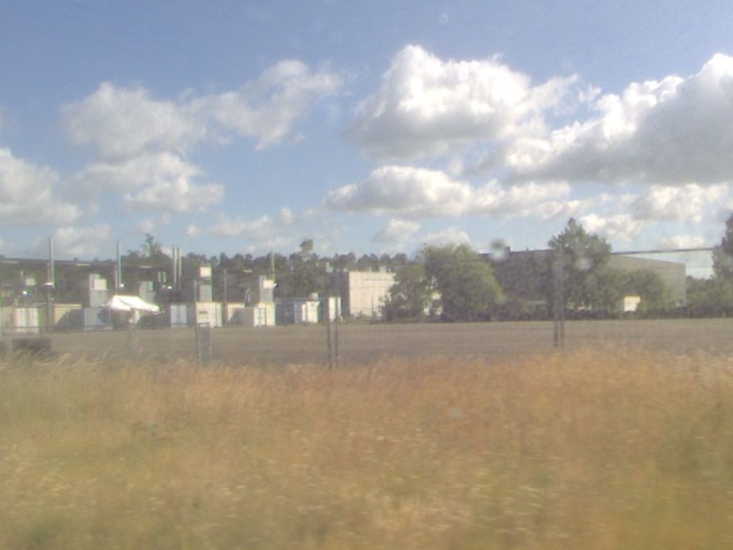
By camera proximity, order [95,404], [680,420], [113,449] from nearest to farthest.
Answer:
[680,420], [113,449], [95,404]

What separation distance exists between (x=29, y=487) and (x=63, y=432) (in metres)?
2.45

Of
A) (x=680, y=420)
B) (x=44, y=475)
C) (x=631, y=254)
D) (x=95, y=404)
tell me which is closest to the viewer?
(x=680, y=420)

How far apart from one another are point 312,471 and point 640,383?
2.54 metres

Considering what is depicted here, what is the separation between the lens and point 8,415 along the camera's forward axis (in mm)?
9717

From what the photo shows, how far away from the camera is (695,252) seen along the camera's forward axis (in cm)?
983

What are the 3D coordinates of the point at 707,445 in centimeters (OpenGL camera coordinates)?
(227, -108, -555)

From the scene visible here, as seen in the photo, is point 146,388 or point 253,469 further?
point 146,388

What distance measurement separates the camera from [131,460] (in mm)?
7115

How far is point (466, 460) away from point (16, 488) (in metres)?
3.19

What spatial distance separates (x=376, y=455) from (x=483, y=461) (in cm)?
64

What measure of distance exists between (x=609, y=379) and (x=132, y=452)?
4.06m

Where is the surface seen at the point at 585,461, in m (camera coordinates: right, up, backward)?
(1.16, -0.94, -4.46)

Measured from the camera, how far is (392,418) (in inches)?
279

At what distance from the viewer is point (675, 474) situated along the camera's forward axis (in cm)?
498

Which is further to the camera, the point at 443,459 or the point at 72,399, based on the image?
the point at 72,399

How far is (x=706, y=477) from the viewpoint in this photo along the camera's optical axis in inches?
204

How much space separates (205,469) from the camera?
5.53 meters

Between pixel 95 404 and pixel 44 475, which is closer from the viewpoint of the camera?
pixel 44 475

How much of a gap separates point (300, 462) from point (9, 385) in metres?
6.34

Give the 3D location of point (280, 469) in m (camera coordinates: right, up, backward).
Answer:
(-0.61, -1.34, -6.23)

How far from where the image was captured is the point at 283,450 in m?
6.92

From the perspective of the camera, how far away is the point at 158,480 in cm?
632
